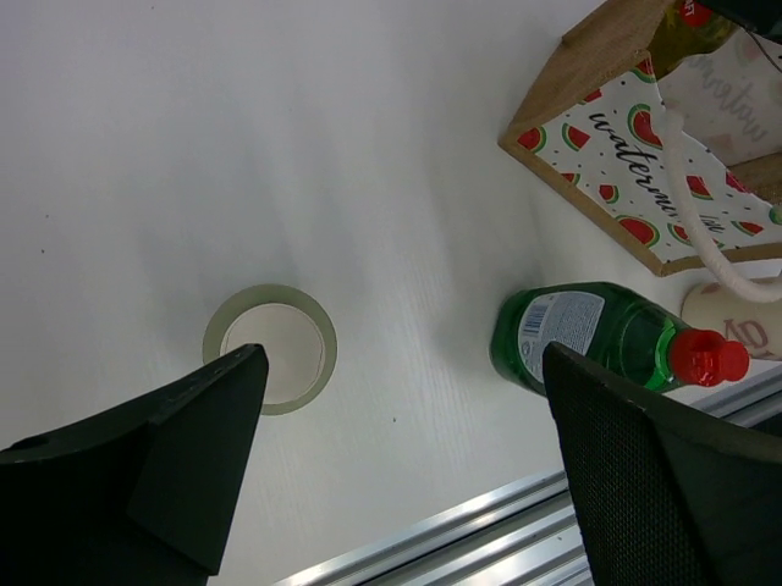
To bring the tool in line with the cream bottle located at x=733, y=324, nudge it right.
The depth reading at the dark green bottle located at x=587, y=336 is 310 mm.
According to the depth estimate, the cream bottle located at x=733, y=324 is 436 mm from the camera.
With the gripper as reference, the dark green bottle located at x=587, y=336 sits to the right.
